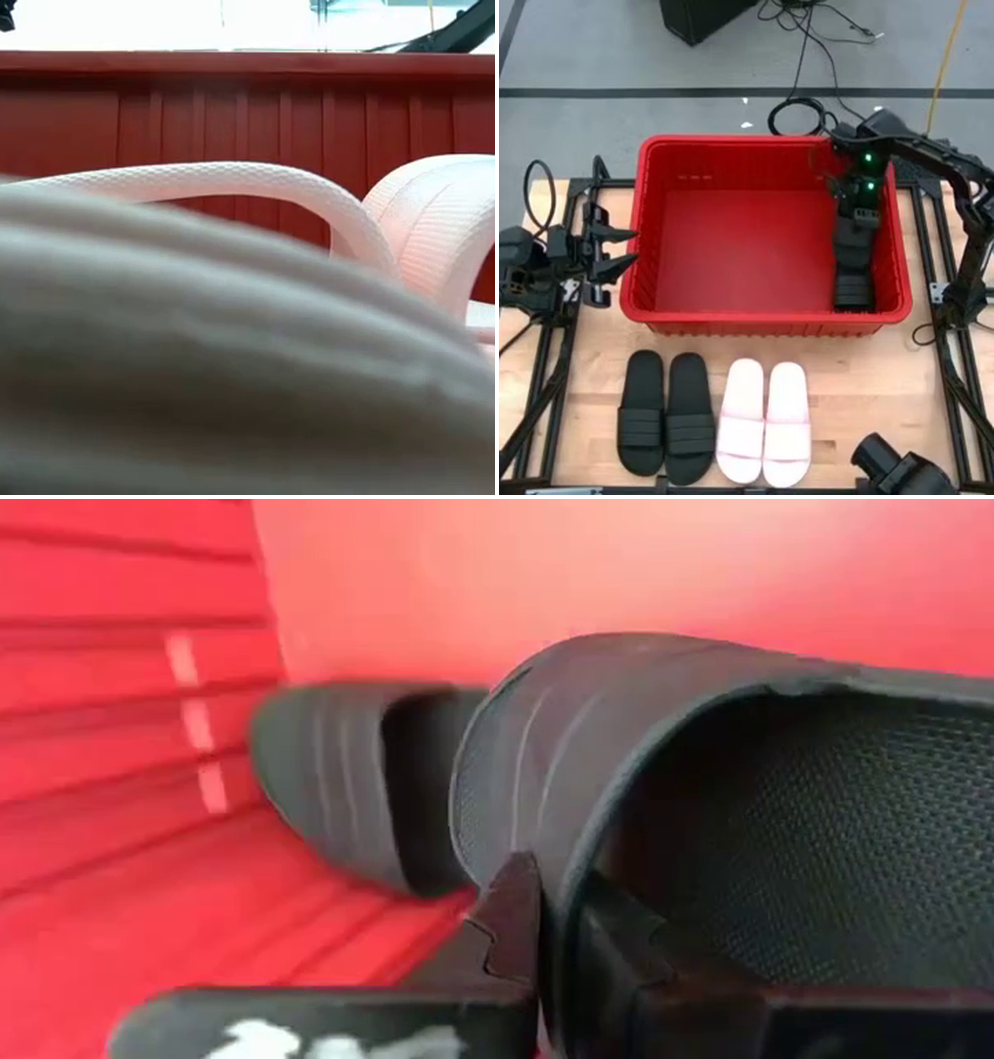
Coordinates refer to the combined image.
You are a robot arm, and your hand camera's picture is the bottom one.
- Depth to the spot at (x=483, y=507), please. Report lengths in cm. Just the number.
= 22.3
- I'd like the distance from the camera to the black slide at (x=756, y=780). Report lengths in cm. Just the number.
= 13.2
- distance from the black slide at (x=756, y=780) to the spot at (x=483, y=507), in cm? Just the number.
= 16.1
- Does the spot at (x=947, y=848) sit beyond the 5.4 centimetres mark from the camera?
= Yep
